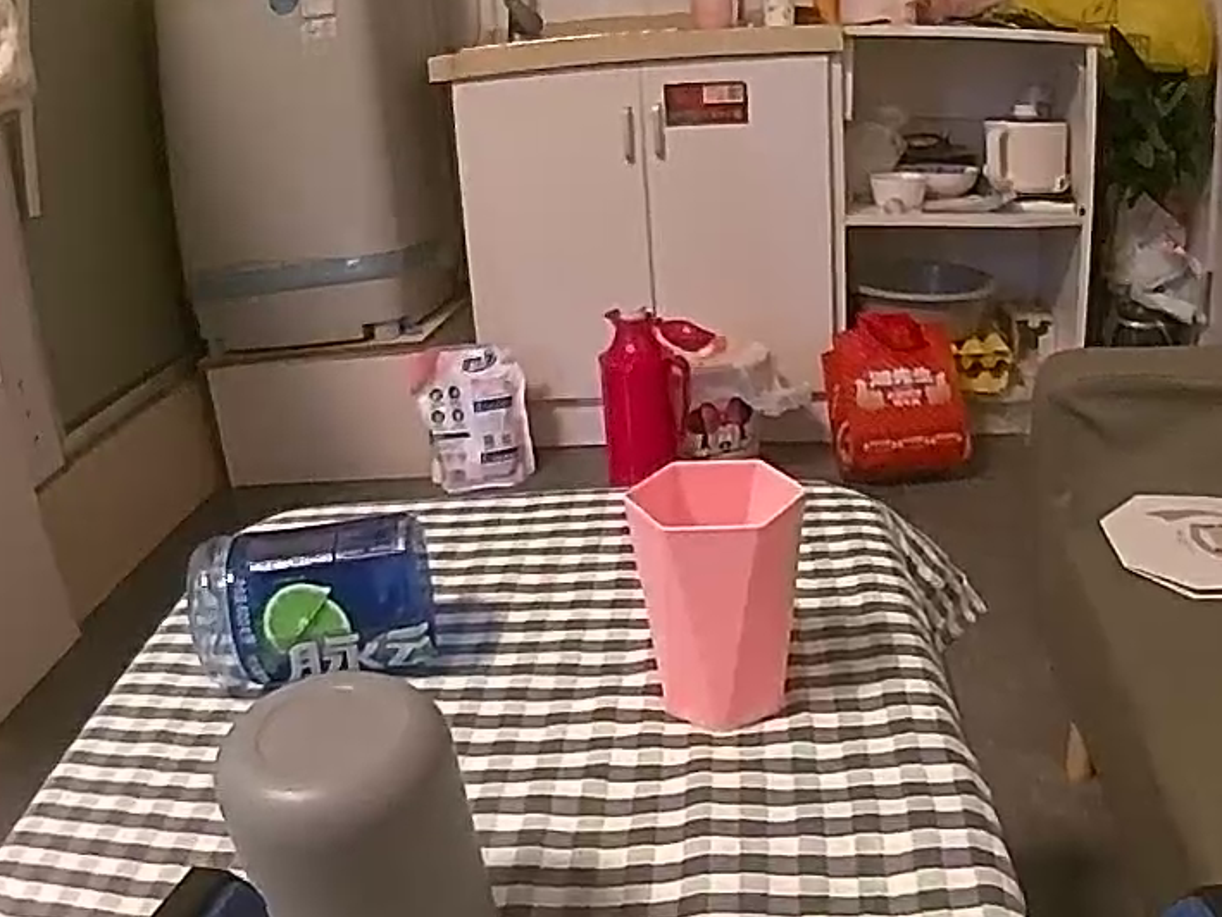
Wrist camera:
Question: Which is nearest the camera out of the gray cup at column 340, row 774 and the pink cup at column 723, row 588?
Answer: the gray cup

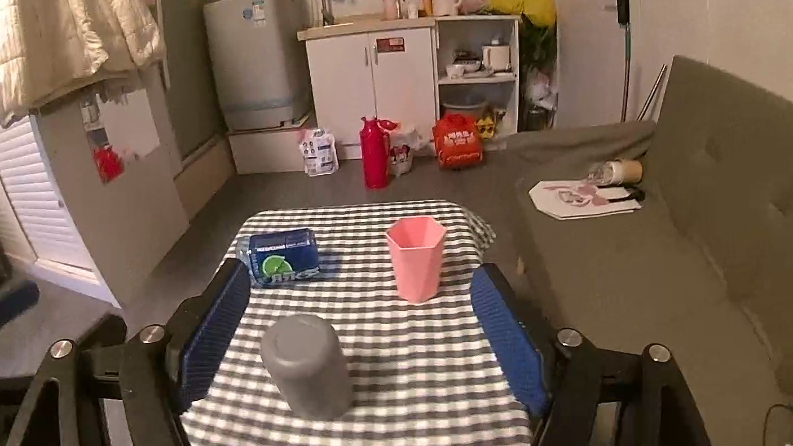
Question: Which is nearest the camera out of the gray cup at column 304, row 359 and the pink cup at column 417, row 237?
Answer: the gray cup

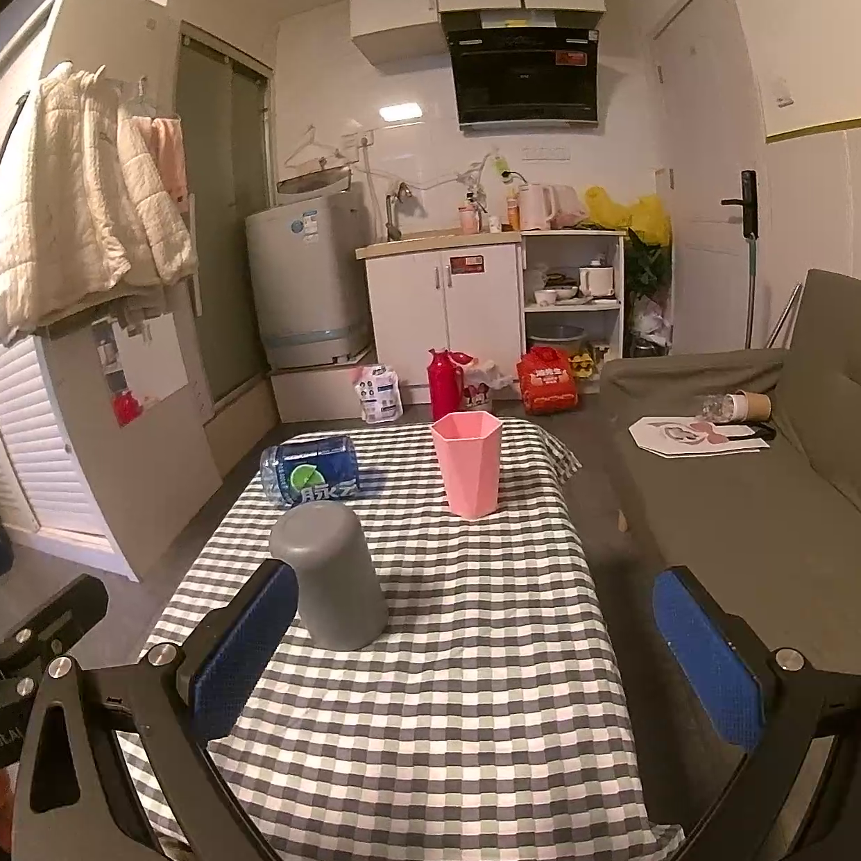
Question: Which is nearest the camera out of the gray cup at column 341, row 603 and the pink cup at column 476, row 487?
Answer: the gray cup

